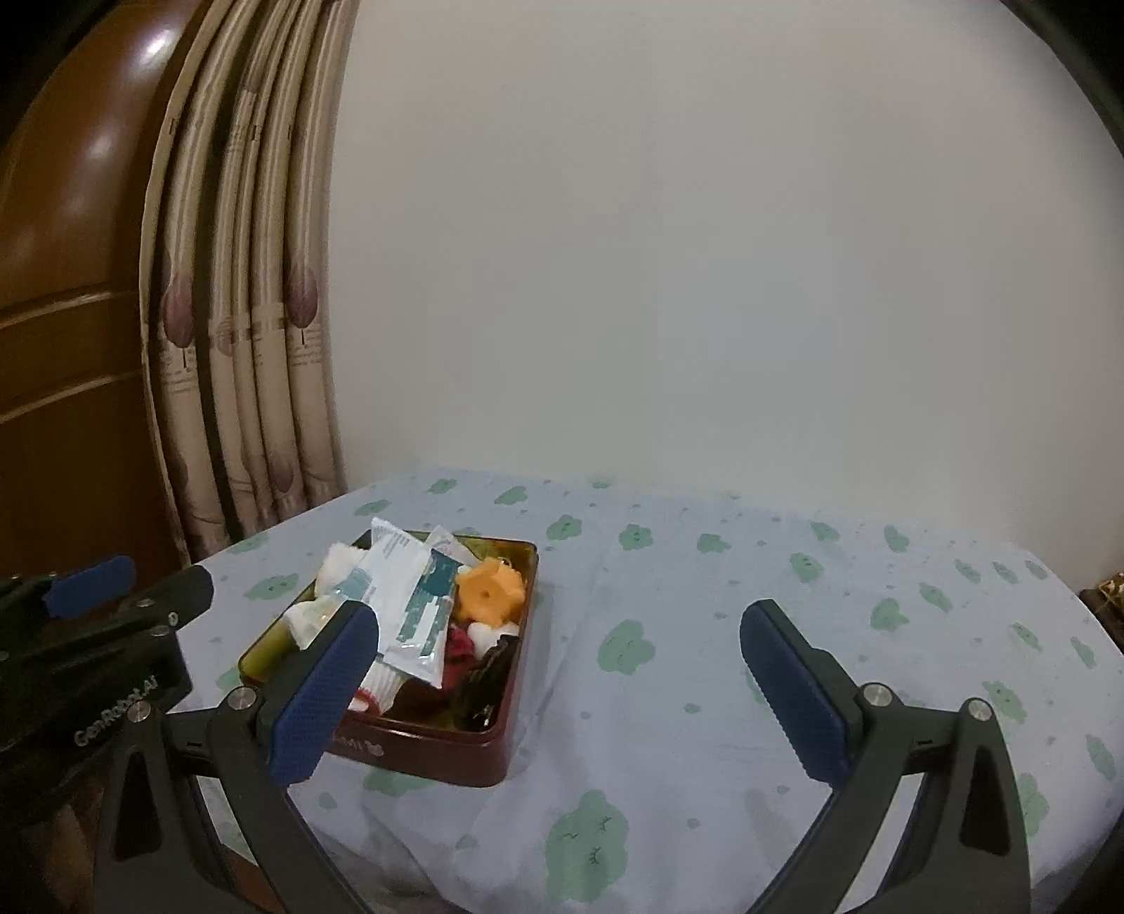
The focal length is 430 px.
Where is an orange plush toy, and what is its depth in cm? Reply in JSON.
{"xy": [489, 591], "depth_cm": 31.0}
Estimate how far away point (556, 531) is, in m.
0.546
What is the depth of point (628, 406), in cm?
65.4
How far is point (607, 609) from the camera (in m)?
0.385
